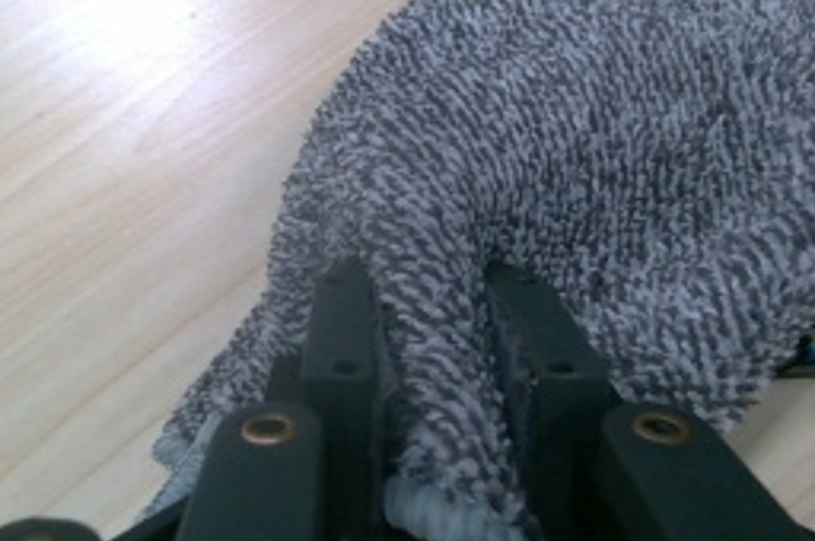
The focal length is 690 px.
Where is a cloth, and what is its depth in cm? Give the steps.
Location: (644, 154)
Edges: (351, 67), (748, 406)
Apparent size = √((748 − 351)² + (406 − 67)²) = 522 px
Real size ≈ 9.1 cm
Distance = focal length × real size / apparent size = 690 × 9.1 / 522 = 12.0 cm
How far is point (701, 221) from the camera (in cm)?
10.5
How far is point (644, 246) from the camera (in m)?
0.105
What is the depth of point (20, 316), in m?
0.156
